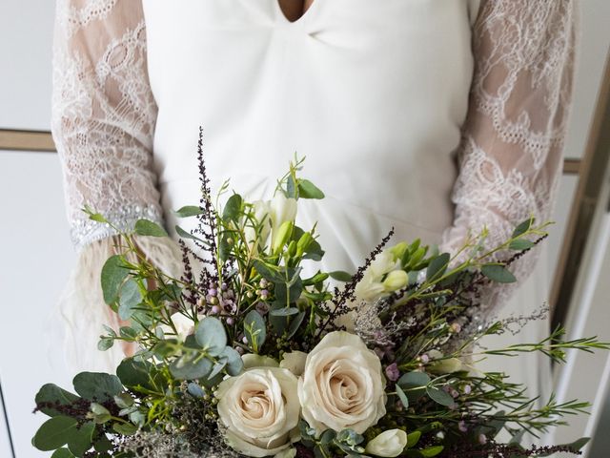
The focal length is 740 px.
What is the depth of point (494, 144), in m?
0.968
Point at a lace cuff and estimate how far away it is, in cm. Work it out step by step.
Position in the image: (117, 219)
Endpoints: (71, 237), (158, 209)
Size in the image = √((158 − 71)² + (237 − 209)²) = 91 px
True size ≈ 11.9 cm
Distance = focal length × true size ÷ size in the image = 740 × 11.9 ÷ 91 = 96.8 cm
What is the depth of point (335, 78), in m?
0.927
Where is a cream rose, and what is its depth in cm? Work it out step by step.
Position in the image: (342, 385)
Endpoints: (340, 331), (343, 428)
Size in the image = √((343 − 340)² + (428 − 331)²) = 97 px
True size ≈ 7.4 cm
Distance = focal length × true size ÷ size in the image = 740 × 7.4 ÷ 97 = 56.5 cm
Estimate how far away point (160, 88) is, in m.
0.992
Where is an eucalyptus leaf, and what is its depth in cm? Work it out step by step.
Position in the image: (97, 385)
Endpoints: (73, 384), (122, 388)
Size in the image = √((122 − 73)² + (388 − 384)²) = 49 px
True size ≈ 4.0 cm
Distance = focal length × true size ÷ size in the image = 740 × 4.0 ÷ 49 = 60.4 cm
